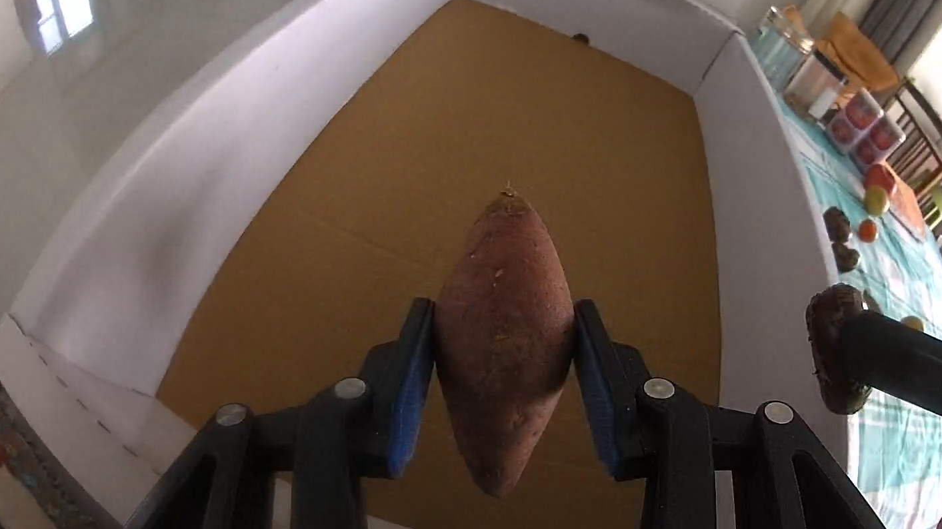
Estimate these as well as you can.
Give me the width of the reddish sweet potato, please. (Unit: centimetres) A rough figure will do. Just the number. 3
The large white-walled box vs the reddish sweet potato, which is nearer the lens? reddish sweet potato
